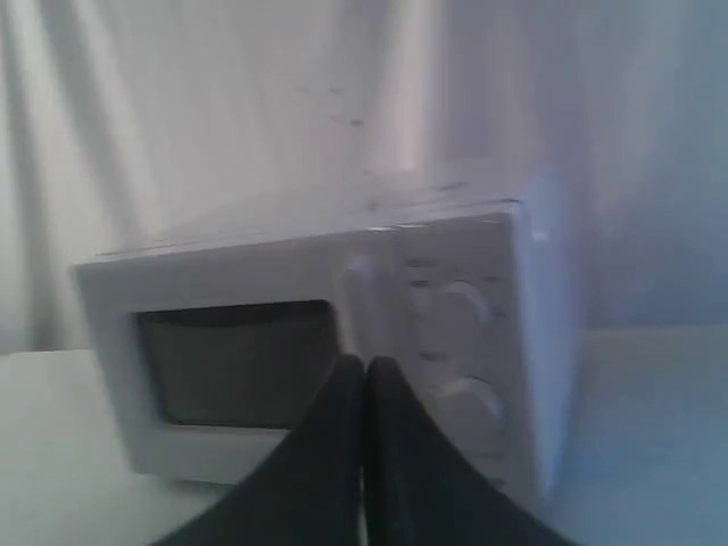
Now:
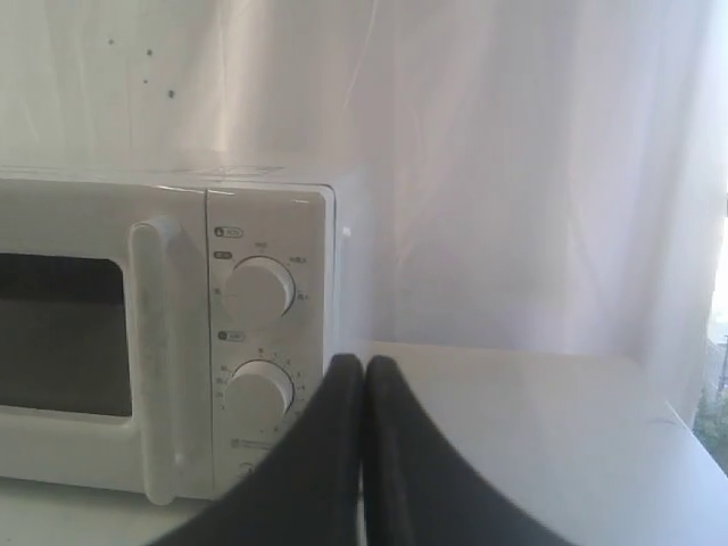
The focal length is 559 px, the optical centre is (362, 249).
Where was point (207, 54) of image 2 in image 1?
[383, 79]
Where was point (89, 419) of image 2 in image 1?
hidden
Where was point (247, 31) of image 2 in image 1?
[417, 49]
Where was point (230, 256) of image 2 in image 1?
[427, 284]
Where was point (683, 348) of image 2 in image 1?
out of view
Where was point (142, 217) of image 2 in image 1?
[347, 257]
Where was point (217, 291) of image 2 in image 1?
[419, 317]
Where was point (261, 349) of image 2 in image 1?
[465, 367]
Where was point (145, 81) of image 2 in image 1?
[333, 116]
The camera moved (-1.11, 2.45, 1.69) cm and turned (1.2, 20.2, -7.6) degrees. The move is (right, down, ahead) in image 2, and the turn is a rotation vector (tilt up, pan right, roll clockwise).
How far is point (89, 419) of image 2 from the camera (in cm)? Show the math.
In image 1: hidden, so can't triangulate
Estimated depth ≈ 43.3 cm
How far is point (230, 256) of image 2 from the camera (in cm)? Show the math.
In image 1: (427, 284)
Lens distortion: small
With the camera's turn undone = (427, 284) rotated by (-1.2, -20.2, 7.6) degrees = (221, 292)
Parallax in y = 292 − 256 = 36 px
Pixels from centre = 292 − 249 = 43 px
Depth = (focal length × move down − pixels from centre × move ahead) ÷ parallax = (559 × 2.45 − 43 × 1.69) ÷ 36 = (1369.55 − 72.67) ÷ 36 = 1296.88 ÷ 36 = 36.0 cm
